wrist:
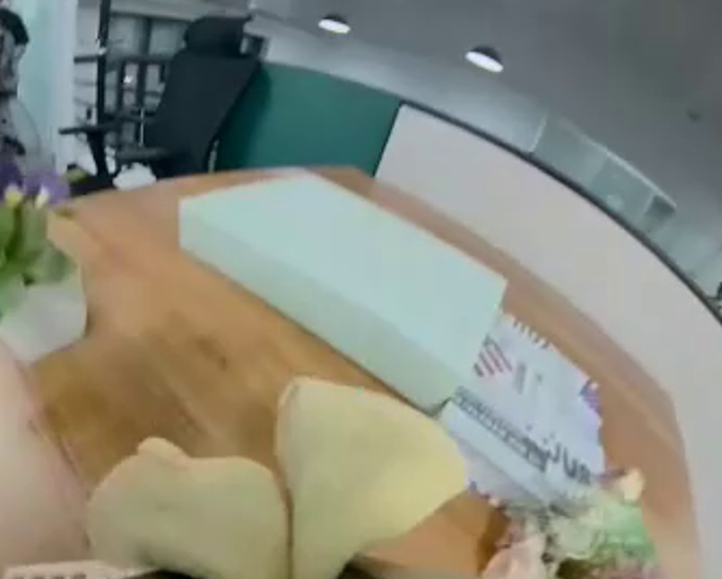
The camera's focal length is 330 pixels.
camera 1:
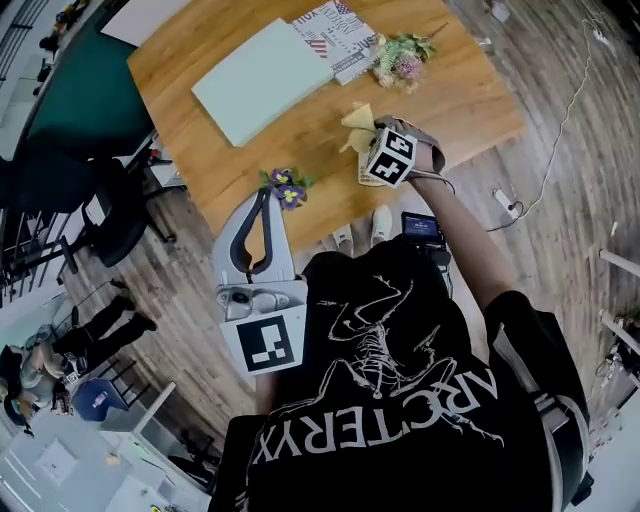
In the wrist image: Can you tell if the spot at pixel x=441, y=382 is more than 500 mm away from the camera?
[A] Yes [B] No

[B] No

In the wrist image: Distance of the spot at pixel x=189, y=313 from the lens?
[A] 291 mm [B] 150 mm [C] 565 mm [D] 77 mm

[A] 291 mm

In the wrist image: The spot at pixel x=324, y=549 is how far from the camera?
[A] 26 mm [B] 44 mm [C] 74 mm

[C] 74 mm

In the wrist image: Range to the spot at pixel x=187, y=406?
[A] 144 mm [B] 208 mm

[B] 208 mm

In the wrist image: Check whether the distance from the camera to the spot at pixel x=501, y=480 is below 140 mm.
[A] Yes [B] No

[B] No

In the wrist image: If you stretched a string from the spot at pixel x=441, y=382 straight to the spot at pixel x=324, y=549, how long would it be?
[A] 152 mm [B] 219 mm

[B] 219 mm

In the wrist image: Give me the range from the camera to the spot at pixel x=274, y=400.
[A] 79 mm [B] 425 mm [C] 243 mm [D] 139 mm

[C] 243 mm

